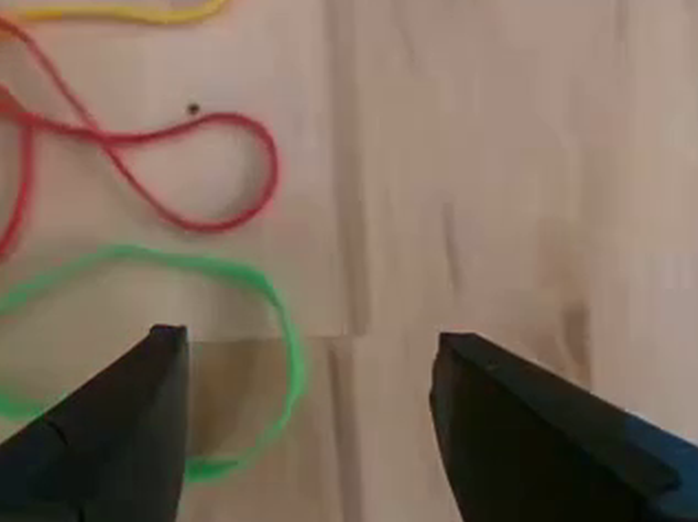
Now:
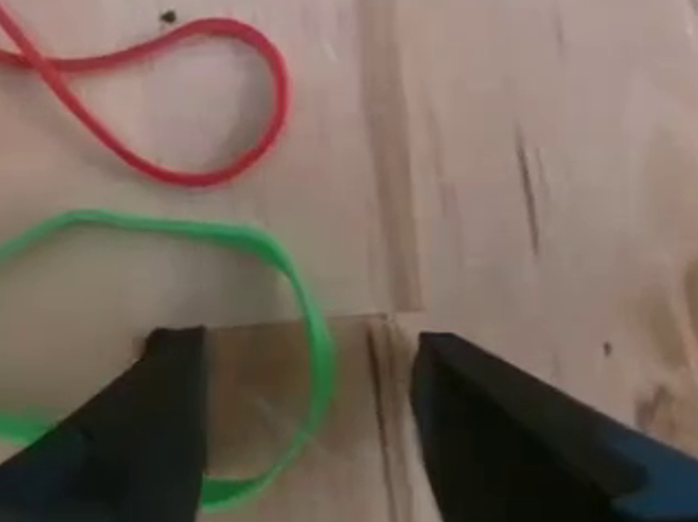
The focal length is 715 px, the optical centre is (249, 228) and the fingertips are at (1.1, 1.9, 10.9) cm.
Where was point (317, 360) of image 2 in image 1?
[292, 370]
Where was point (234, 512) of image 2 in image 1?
[218, 486]
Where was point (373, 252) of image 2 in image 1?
[336, 290]
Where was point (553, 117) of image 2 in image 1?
[470, 200]
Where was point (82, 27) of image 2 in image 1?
[130, 111]
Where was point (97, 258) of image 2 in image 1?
[128, 285]
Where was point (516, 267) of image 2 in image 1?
[441, 307]
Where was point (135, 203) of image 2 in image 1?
[160, 244]
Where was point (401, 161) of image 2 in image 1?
[360, 225]
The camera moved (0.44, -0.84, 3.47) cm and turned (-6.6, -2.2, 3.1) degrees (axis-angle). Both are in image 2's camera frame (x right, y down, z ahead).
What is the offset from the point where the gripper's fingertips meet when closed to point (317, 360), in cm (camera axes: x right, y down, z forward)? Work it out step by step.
Match in image 1: (292, 370)
Lens distortion: small
Without the rotation = (292, 370) rotated by (6.6, 2.2, -3.1) degrees = (324, 283)
Disparity in y = 283 − 360 = -77 px
Pixels from centre = 283 − 228 = 55 px
Depth = (focal length × move down − pixels from centre × move ahead) / disparity = (715 × (-0.84) − 55 × 3.47) / (-77) = (-600.6 − 190.85) / (-77) = -791.45 / (-77) = 10.3 cm
Right of the camera = (x − centre x) × depth / focal length = (317 − 249) × 10.3 / 715 = 1.0 cm
Down from the camera = (y − centre y) × depth / focal length = (360 − 228) × 10.3 / 715 = 1.9 cm
Offset = (right, down, depth) − fingertips = (1.0, 1.9, 10.3) − (1.1, 1.9, 10.9) = (-0.1, 0.0, -0.6) cm
Would closing now pinch that exact spot? yes
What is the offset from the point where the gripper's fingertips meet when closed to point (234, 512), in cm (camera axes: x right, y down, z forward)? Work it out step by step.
Match in image 1: (218, 486)
Lens distortion: small
Without the rotation = (218, 486) rotated by (6.6, 2.2, -3.1) degrees = (257, 397)
Disparity in y = 397 − 512 = -115 px
Pixels from centre = 397 − 228 = 169 px
Depth = (focal length × move down − pixels from centre × move ahead) / disparity = (715 × (-0.84) − 169 × 3.47) / (-115) = (-600.6 − 586.43) / (-115) = -1187.03 / (-115) = 10.3 cm
Right of the camera = (x − centre x) × depth / focal length = (234 − 249) × 10.3 / 715 = -0.2 cm
Down from the camera = (y − centre y) × depth / focal length = (512 − 228) × 10.3 / 715 = 4.1 cm
Offset = (right, down, depth) − fingertips = (-0.2, 4.1, 10.3) − (1.1, 1.9, 10.9) = (-1.3, 2.2, -0.6) cm
Would closing now pinch that exact spot? no
